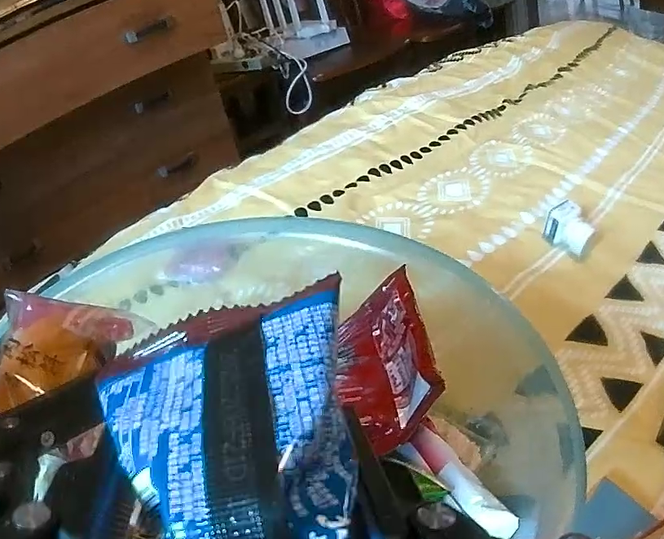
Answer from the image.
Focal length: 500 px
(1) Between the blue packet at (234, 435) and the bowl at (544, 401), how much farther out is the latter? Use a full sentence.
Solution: Behind the blue packet at (234, 435), at a greater camera distance, sits the bowl at (544, 401), by 13.5cm.
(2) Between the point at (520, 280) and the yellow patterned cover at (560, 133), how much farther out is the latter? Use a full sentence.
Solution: Behind the point at (520, 280), at a greater camera distance, sits the yellow patterned cover at (560, 133), by 18.7cm.
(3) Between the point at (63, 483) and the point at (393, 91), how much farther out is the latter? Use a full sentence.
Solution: Behind the point at (63, 483), at a greater camera distance, sits the point at (393, 91), by 67.0cm.
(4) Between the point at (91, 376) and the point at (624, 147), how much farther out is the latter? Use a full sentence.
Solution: Behind the point at (91, 376), at a greater camera distance, sits the point at (624, 147), by 44.5cm.
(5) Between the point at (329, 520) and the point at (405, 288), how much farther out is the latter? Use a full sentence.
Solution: Behind the point at (329, 520), at a greater camera distance, sits the point at (405, 288), by 20.8cm.
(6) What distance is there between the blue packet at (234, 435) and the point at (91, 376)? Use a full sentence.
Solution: The direct distance between the blue packet at (234, 435) and the point at (91, 376) works out to 8.3cm.
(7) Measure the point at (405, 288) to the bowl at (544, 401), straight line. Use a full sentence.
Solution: From the point at (405, 288) to the bowl at (544, 401) it is 10.5cm.
